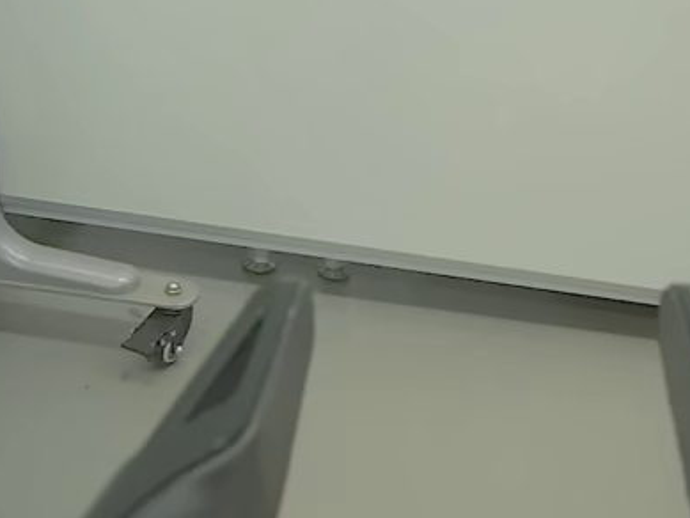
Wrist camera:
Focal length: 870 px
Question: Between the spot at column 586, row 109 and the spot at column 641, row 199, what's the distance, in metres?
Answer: 0.118 metres

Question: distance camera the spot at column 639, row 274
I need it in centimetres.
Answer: 91.2 centimetres

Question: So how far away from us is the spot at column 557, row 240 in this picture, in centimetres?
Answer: 90.3 centimetres

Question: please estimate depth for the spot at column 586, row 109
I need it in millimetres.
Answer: 829 millimetres

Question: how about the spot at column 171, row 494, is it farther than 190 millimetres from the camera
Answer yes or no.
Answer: no

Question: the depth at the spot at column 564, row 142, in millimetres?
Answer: 849 millimetres

